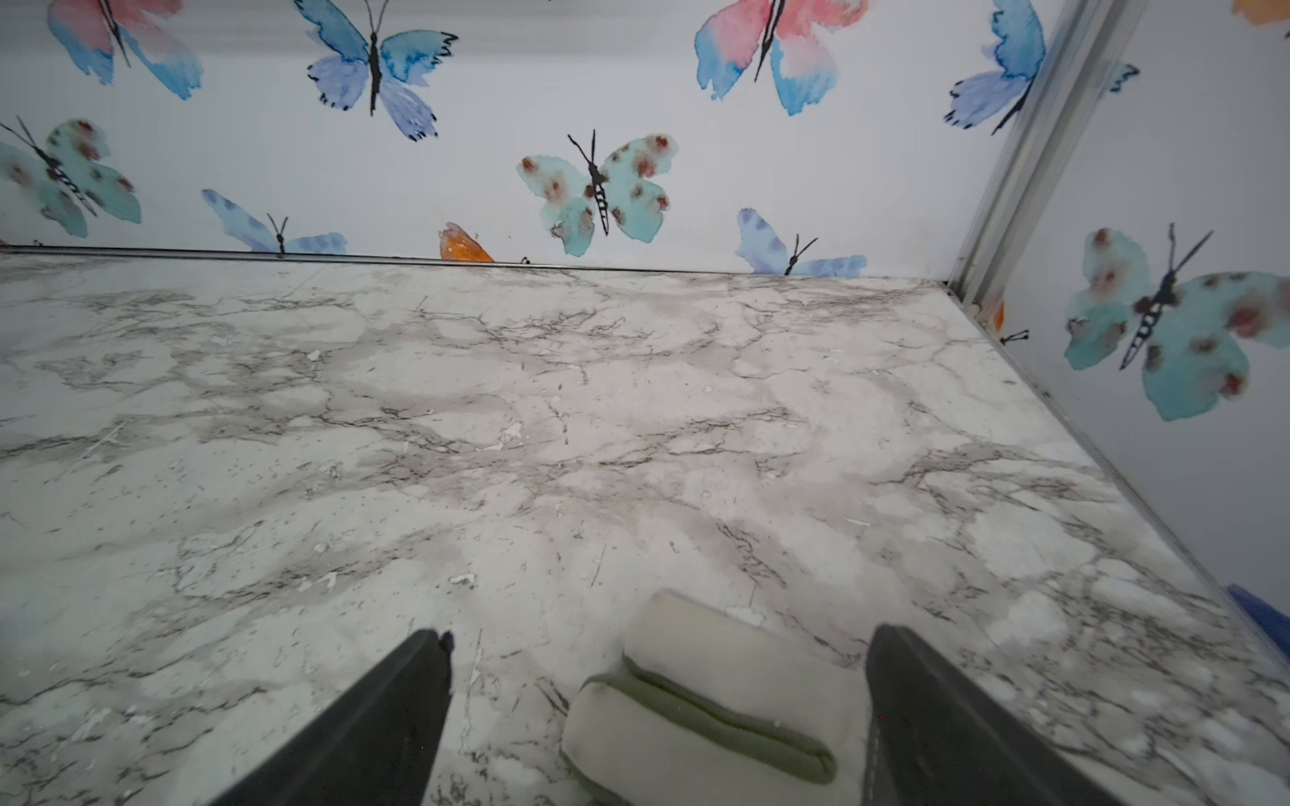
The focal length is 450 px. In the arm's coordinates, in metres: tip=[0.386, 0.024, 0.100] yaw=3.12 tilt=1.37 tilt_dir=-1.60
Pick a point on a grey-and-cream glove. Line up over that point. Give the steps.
Grey-and-cream glove: at (726, 704)
Spot straight below the gripper: (646, 781)
Error right in the image ≈ 0.028 m
Error up in the image ≈ 0.021 m
Image right, in the arm's axes = (cos(yaw), sin(yaw)) = (cos(3.12), sin(3.12)) = (-1.000, 0.022)
Image up, in the arm's axes = (-sin(yaw), cos(yaw)) = (-0.022, -1.000)
Move = error right * image right + error up * image up = 0.028 * (-1.000, 0.022) + 0.021 * (-0.022, -1.000) = (-0.028, -0.020) m
Target = tip + move = (0.386, 0.024) + (-0.028, -0.020) = (0.358, 0.004) m
Distance to move = sqrt((-0.028)^2 + (-0.020)^2) = 0.034 m
Lined up before the move (within 0.02 m)? 0.034 >= 0.02, so no
